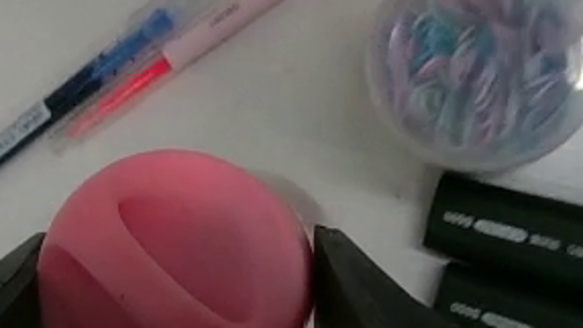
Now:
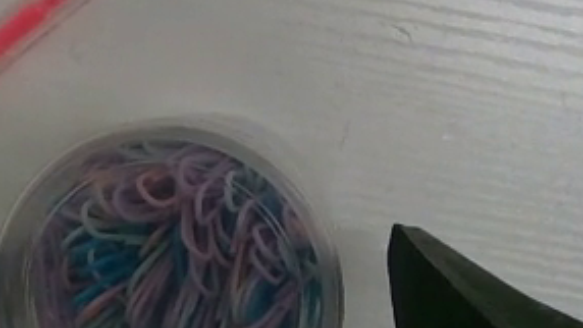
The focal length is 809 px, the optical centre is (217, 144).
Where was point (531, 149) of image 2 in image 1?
out of view
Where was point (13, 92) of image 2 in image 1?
out of view
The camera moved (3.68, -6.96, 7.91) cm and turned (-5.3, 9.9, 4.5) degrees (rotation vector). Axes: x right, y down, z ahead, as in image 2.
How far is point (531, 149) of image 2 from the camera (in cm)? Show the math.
In image 1: out of view, so can't triangulate
Estimated depth ≈ 17.4 cm
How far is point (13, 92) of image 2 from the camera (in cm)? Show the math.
In image 1: out of view, so can't triangulate
Estimated depth ≈ 18.5 cm
